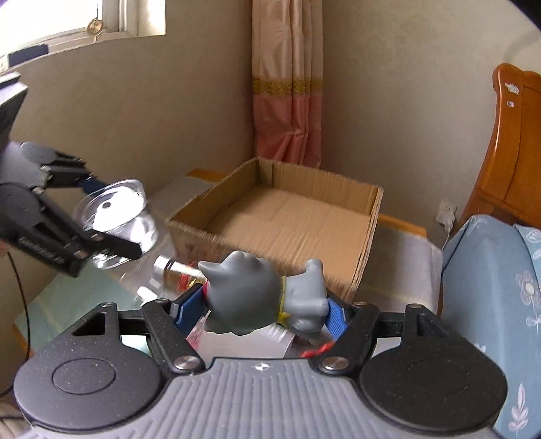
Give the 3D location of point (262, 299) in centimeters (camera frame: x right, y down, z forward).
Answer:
(0.1, 3.4, 12.1)

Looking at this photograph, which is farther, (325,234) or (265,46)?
(265,46)

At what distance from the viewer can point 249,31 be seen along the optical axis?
0.653 m

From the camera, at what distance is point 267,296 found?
122 millimetres

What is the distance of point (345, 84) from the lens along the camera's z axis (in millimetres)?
870

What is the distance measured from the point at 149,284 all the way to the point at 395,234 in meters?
0.421

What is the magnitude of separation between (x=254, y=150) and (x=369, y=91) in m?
0.542

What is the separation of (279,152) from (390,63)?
1.961ft

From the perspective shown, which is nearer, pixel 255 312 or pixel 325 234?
pixel 255 312

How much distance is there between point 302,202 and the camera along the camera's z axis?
468mm

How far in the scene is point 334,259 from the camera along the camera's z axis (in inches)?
13.63

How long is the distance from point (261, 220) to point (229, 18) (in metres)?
0.645

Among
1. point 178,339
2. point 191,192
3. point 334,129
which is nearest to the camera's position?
point 178,339

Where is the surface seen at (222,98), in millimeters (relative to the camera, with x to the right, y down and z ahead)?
(-119, -409, 694)

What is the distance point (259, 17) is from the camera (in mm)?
564

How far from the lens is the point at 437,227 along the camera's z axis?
0.996 metres

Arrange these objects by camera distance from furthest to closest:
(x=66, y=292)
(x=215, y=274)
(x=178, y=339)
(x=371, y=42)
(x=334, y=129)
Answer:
1. (x=334, y=129)
2. (x=371, y=42)
3. (x=66, y=292)
4. (x=215, y=274)
5. (x=178, y=339)

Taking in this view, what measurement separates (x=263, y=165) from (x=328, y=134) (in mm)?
696

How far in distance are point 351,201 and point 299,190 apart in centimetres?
10.2

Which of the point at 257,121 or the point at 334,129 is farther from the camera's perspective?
the point at 334,129

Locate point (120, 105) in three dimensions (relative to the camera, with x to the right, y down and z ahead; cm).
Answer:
(-29.2, -26.2, 41.6)

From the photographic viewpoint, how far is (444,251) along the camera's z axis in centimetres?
82.9

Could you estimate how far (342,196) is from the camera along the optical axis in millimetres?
445
